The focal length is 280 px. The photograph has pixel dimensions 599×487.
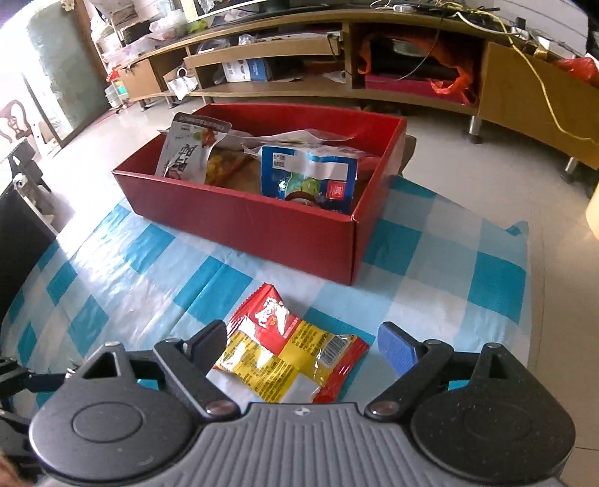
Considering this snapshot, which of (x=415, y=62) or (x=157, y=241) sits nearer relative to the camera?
(x=157, y=241)

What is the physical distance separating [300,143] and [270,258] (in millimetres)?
104

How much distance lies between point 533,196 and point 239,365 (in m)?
0.830

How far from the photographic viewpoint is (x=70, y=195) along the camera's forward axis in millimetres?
1043

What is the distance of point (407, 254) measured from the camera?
0.226 m

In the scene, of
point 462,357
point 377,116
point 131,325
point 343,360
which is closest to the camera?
point 462,357

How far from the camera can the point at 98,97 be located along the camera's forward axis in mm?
1792

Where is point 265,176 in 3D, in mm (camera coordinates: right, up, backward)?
(-27, 62, -198)

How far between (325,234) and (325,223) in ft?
0.035

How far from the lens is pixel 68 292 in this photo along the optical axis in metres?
0.258

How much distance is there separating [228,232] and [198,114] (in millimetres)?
232

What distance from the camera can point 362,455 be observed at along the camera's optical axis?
0.042 m

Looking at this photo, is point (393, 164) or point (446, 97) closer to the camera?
point (393, 164)

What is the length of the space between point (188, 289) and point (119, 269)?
0.343 feet

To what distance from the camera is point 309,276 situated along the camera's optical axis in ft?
0.745

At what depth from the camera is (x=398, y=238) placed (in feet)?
0.781

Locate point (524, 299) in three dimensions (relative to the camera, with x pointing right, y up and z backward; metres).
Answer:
(0.192, -0.034, -0.183)

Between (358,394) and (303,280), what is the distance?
10.0 cm

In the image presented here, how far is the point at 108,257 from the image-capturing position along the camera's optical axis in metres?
0.277

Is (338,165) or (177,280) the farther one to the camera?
(177,280)

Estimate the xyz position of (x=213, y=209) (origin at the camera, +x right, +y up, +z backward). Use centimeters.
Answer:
(-7.3, 4.2, -21.9)

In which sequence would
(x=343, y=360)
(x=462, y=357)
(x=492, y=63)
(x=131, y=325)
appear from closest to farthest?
(x=462, y=357) < (x=343, y=360) < (x=131, y=325) < (x=492, y=63)

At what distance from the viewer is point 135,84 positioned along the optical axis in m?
1.221
